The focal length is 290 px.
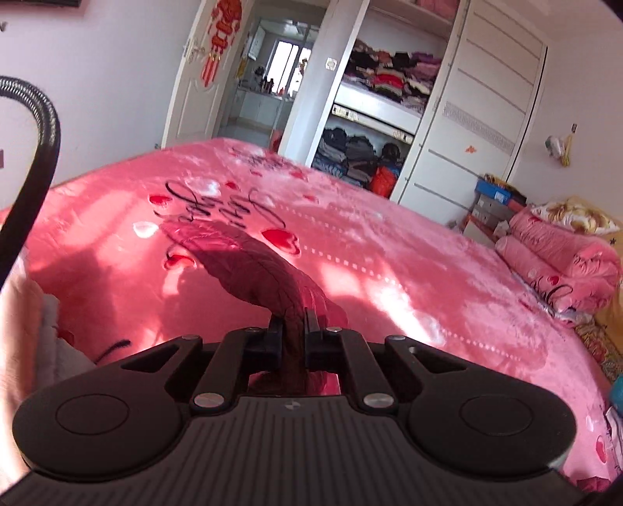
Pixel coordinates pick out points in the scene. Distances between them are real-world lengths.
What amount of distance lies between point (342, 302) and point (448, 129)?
6.405ft

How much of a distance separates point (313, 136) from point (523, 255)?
4.990ft

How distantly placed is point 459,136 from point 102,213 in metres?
2.16

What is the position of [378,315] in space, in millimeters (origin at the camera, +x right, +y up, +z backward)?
(102, -94, -354)

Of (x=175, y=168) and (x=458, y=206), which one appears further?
(x=458, y=206)

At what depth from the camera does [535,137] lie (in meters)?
1.60

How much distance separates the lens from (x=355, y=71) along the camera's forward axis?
68.43 inches

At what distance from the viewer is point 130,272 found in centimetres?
26.5

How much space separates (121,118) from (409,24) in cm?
221.1

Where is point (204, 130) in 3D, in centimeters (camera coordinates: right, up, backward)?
(-81.6, 96.4, -225.1)

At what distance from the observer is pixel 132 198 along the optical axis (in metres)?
0.39

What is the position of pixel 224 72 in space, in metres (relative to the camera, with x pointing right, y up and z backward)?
(-0.636, 1.445, -2.075)

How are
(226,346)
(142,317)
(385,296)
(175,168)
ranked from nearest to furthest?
(226,346), (142,317), (385,296), (175,168)

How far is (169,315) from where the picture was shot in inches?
9.47

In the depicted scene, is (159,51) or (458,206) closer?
(159,51)

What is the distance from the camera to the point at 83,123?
1.10 meters

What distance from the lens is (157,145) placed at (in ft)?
6.03

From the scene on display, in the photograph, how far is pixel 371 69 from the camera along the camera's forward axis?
5.686 feet

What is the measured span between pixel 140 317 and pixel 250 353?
185 mm

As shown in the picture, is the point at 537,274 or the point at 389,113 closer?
the point at 537,274

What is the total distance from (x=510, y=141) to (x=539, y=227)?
114.7cm

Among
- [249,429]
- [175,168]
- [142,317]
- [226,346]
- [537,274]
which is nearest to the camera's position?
[249,429]

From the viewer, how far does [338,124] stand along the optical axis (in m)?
1.96
